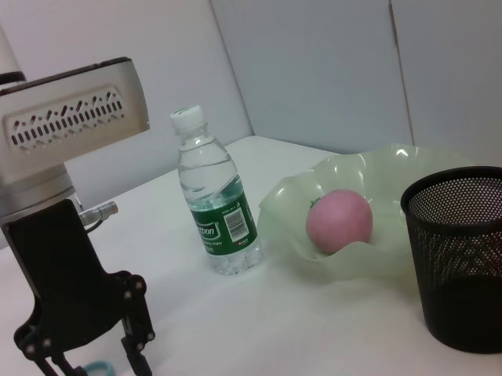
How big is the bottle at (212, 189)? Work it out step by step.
Physical size: about 17.9 cm
Edges: (182, 109), (243, 271)
Size in pixels = sqrt((243 - 182)^2 + (271 - 109)^2) = 173 px
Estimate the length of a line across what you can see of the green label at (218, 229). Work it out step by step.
Physical size: about 5.6 cm
Edges: (200, 236), (251, 218)
Size in pixels = sqrt((251 - 200)^2 + (236 - 218)^2) = 54 px
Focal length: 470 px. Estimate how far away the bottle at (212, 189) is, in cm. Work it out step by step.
Distance = focal length * physical size / size in pixels = 470 * 17.9 / 173 = 48.6 cm
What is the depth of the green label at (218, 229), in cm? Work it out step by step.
Distance = focal length * physical size / size in pixels = 470 * 5.6 / 54 = 48.7 cm
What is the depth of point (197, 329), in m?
0.437
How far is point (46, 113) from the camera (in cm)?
26.8
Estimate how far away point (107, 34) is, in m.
0.790
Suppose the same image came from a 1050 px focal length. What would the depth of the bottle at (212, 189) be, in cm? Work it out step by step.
Distance = focal length * physical size / size in pixels = 1050 * 17.9 / 173 = 108.6 cm
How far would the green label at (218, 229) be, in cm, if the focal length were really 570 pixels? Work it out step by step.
Distance = focal length * physical size / size in pixels = 570 * 5.6 / 54 = 59.1 cm
